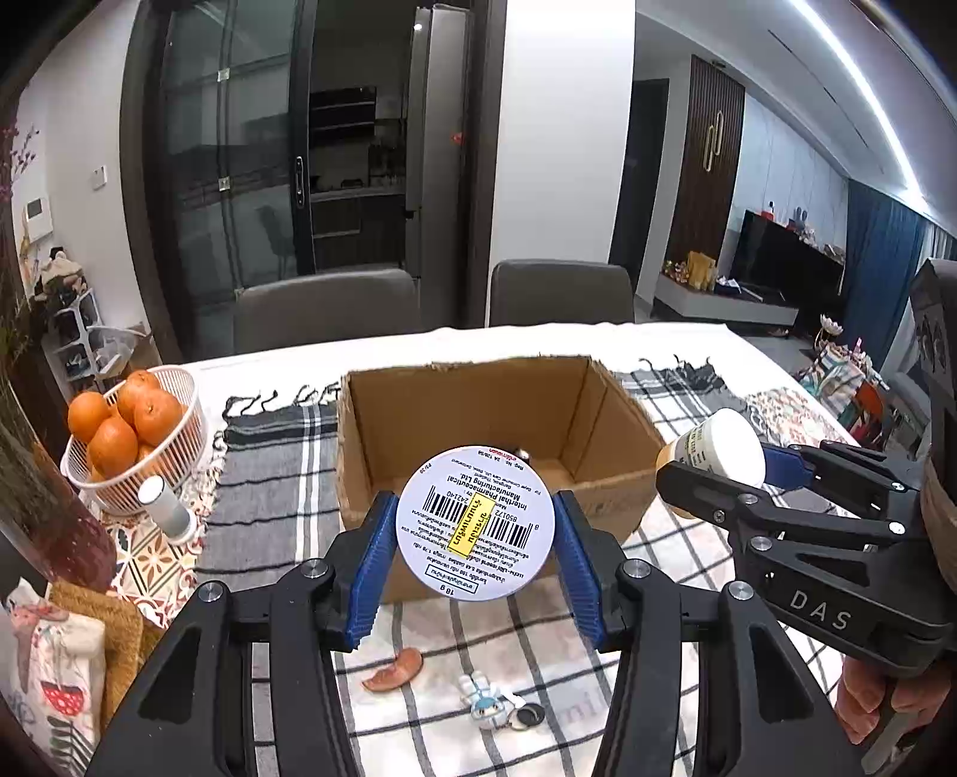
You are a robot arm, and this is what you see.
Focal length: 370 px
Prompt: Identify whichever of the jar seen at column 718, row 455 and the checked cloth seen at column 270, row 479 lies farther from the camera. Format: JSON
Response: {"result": "checked cloth"}

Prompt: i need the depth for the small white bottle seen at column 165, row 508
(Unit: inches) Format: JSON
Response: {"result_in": 10.7}

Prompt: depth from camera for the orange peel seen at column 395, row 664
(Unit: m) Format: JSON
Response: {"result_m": 0.237}

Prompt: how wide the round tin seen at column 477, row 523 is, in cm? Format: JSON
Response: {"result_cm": 4.7}

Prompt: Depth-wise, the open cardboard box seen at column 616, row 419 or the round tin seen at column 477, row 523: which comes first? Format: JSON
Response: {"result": "round tin"}

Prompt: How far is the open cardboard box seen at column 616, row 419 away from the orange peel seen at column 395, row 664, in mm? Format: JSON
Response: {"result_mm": 284}

